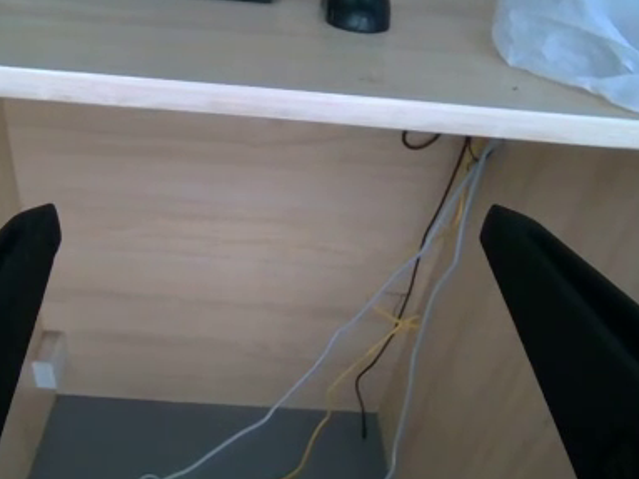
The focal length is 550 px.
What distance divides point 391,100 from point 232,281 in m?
0.708

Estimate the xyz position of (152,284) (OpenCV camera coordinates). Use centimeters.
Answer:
(-31.0, 8.4, 97.0)

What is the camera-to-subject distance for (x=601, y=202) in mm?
637

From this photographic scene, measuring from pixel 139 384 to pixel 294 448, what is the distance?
360 millimetres

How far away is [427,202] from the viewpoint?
924 millimetres

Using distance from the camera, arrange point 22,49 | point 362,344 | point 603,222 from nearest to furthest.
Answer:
point 22,49 < point 603,222 < point 362,344

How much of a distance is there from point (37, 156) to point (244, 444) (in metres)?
0.711

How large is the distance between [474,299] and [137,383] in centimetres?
71.9

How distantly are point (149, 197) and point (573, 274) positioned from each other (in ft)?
2.658

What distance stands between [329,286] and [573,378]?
0.915 metres

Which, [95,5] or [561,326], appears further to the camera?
[95,5]

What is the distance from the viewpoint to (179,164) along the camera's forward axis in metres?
0.824

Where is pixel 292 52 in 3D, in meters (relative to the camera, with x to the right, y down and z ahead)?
(-0.019, -0.125, 0.367)

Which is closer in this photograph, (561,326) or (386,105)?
(561,326)

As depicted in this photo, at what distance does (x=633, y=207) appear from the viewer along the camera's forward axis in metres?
0.593

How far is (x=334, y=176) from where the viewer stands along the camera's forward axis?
2.861ft

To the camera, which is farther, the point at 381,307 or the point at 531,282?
the point at 381,307

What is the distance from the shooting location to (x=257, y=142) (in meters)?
0.820

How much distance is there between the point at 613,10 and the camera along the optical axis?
35.6 cm

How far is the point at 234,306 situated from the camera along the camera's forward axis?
3.361ft

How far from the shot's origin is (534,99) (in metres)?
0.356

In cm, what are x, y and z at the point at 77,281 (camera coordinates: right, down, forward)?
(-44.5, 7.8, 94.5)

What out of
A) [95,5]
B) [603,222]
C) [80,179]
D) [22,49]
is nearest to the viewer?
[22,49]
